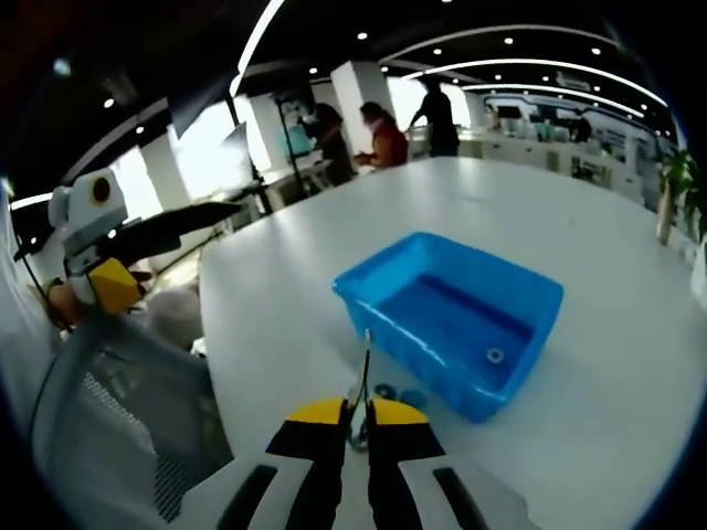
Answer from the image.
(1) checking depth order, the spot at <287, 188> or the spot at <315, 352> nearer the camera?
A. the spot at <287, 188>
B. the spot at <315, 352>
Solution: B. the spot at <315, 352>
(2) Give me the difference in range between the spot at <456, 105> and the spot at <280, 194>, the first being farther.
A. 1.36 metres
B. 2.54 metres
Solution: A. 1.36 metres
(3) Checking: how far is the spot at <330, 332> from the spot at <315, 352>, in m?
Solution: 0.03 metres
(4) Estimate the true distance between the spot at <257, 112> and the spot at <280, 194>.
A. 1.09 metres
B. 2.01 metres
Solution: B. 2.01 metres
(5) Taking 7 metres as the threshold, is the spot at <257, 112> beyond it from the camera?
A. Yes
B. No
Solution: B. No
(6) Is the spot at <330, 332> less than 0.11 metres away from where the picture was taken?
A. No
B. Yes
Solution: A. No
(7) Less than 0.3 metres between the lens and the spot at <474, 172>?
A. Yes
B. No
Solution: B. No
